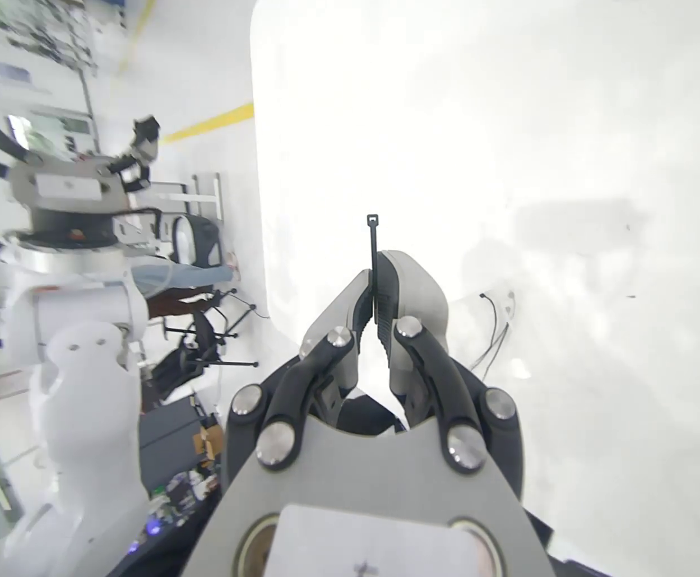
Find the depth of the surface at (316, 382). Round it.
Answer:
0.08 m
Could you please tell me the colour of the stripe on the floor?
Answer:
Yellow
Which is farther out, the spot seen at (500, 318) or the surface at (335, 515)?
Answer:
the spot seen at (500, 318)
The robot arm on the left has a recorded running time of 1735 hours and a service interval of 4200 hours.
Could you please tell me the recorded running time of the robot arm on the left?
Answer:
1735 hours
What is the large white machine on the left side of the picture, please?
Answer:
It is a robot arm.
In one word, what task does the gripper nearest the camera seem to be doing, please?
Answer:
Grasping
